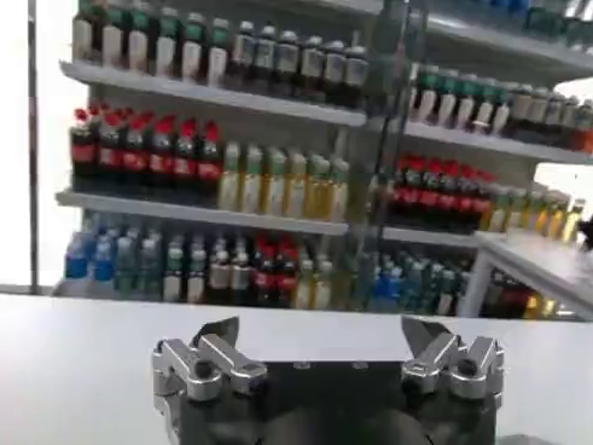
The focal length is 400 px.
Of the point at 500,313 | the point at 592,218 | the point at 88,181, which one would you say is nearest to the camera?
the point at 88,181

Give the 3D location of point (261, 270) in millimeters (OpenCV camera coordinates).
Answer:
(-116, 158, 1320)

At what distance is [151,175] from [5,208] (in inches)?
38.55

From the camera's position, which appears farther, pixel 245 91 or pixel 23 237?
pixel 23 237

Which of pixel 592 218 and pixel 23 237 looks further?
pixel 23 237

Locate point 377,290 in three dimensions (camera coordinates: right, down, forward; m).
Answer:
(0.289, 0.244, 1.419)

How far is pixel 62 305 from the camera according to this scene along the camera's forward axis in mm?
464

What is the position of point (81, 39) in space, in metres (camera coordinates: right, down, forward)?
(-0.584, -0.496, 1.085)

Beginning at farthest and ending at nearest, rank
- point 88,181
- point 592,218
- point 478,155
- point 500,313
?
point 478,155 > point 500,313 > point 592,218 > point 88,181

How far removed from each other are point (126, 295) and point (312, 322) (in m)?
0.92

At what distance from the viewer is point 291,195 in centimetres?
128.2

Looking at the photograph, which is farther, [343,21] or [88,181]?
[343,21]

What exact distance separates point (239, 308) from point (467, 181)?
1145mm

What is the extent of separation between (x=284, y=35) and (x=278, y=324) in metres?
0.99

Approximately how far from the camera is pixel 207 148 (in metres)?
1.21

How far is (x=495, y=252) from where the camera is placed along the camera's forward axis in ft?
3.93

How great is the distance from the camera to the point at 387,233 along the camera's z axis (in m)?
1.36

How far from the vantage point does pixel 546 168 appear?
1.81 m

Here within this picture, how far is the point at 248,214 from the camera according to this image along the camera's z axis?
1253 mm

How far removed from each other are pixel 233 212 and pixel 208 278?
0.805ft

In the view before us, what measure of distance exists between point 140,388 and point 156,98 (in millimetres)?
1269

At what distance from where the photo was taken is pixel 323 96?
1.28 meters

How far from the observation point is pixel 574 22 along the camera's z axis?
1.39 metres
